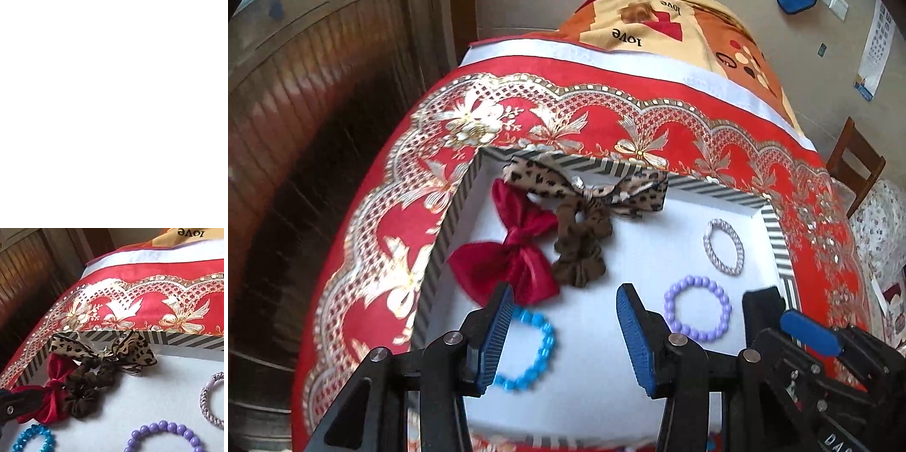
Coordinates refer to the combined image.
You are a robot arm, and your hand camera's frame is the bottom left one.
> I need to know which is nearer the camera, the spot at pixel (31, 277) or the spot at pixel (119, 262).
spot at pixel (119, 262)
> Which is the closer of the two, the spot at pixel (77, 388) or the spot at pixel (92, 324)?
spot at pixel (77, 388)
> Depth to the spot at pixel (205, 267), please. Give it in centimeters. Just the number.
33.3
> Verify: the spot at pixel (200, 317) has smaller depth from the camera than the spot at pixel (8, 354). Return a boolean.
True
> What is the distance between the spot at pixel (77, 388) and the spot at pixel (205, 267), measured point to point, in centimeters? Just the number.
27.1
> Distance between the spot at pixel (8, 354) and the spot at pixel (200, 317) please
Give it in centimeters. Just the number.
48.4
